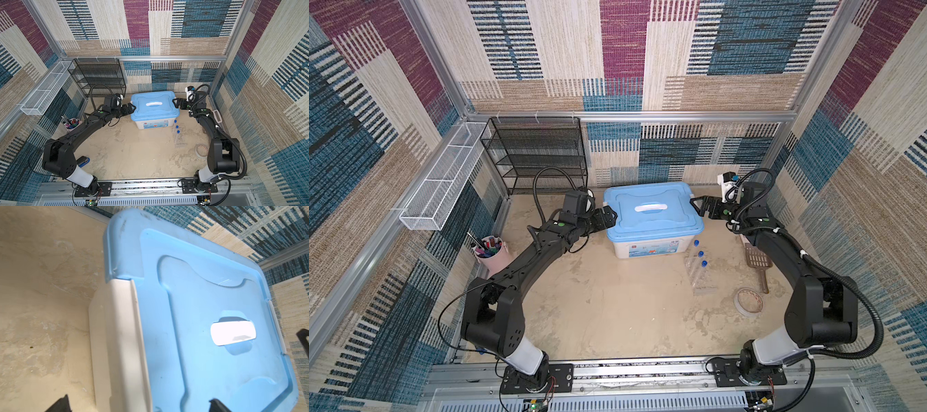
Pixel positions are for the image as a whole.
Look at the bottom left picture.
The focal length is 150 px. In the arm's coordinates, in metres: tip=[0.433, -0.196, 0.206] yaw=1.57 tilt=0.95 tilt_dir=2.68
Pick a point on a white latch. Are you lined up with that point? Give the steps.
White latch: at (121, 349)
Going straight down, the gripper lands at: (133, 407)
Error right in the picture ≈ -0.011 m
Error up in the picture ≈ 0.034 m
Picture right, in the arm's axes = (cos(yaw), sin(yaw)) = (cos(1.57), sin(1.57)) = (0.001, 1.000)
Picture up, in the arm's axes = (-sin(yaw), cos(yaw)) = (-1.000, 0.001)
Move = error right × picture right + error up × picture up = -0.011 × (0.001, 1.000) + 0.034 × (-1.000, 0.001) = (-0.034, -0.011) m
Target = tip + move = (0.433, -0.196) + (-0.034, -0.011) = (0.399, -0.207) m
Length of the move = √((-0.034)² + (-0.011)²) = 0.036 m
Lined up (within 0.02 m)? 0.036 ≥ 0.02, so no
